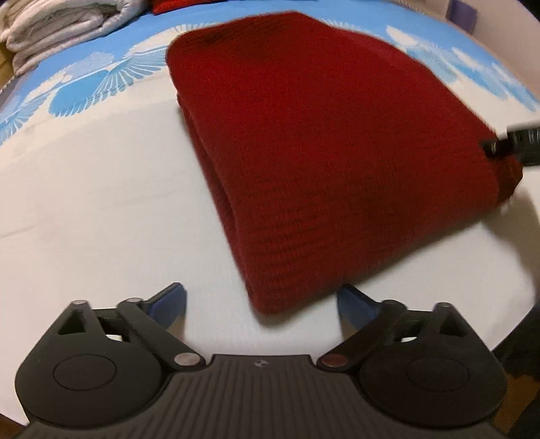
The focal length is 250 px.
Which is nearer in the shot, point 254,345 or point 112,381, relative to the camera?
point 112,381

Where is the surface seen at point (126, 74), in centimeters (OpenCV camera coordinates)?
(-23.1, -25.2, 31.5)

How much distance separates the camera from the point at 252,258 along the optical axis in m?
0.126

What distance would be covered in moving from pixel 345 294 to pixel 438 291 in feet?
0.297

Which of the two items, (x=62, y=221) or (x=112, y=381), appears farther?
(x=62, y=221)

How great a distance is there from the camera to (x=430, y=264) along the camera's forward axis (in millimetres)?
168

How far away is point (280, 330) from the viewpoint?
15.0 centimetres

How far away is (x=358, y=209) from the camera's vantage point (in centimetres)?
13.7

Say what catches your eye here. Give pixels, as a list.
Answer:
- folded dark red knitted garment (331,162)

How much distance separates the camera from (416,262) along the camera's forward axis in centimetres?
16.9

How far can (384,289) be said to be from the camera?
160 millimetres

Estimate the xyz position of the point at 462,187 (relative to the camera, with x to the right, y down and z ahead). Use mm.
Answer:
(158, -31, 154)

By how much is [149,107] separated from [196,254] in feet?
0.689

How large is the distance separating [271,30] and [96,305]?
27.8cm

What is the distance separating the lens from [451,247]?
0.176 meters

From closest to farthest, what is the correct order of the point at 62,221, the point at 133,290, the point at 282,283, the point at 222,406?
the point at 222,406
the point at 282,283
the point at 133,290
the point at 62,221

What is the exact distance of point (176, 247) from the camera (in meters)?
0.176
